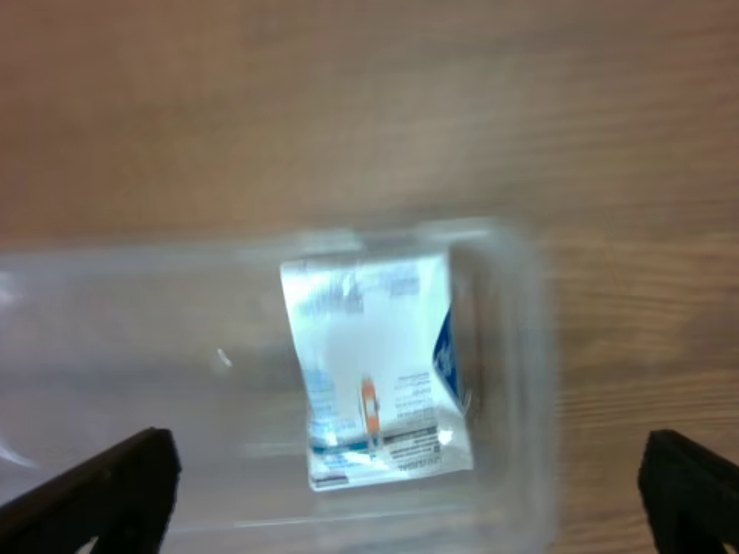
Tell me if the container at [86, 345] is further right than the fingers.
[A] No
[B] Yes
A
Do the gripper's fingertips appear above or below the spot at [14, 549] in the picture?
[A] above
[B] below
A
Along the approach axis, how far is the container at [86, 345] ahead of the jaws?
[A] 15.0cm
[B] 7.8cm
A
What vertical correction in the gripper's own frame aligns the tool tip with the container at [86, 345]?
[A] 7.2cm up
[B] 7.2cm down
B
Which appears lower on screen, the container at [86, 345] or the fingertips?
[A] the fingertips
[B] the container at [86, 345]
A
